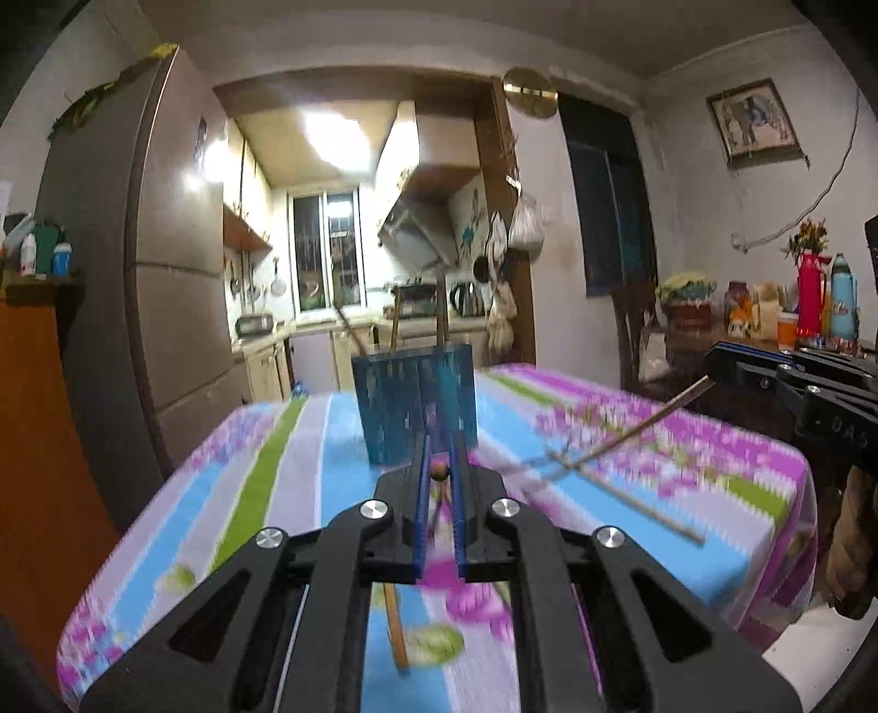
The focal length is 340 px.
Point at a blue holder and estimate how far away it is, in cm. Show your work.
Location: (410, 392)
Edges: (360, 413), (474, 395)
Span in pixels = √((474 - 360)² + (413 - 395)²) = 115 px
True span ≈ 14.4 cm
Depth = focal length · true span / span in pixels = 340 · 14.4 / 115 = 42.6 cm
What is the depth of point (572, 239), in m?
1.57
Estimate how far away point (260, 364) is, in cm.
168.4
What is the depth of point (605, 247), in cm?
173.6
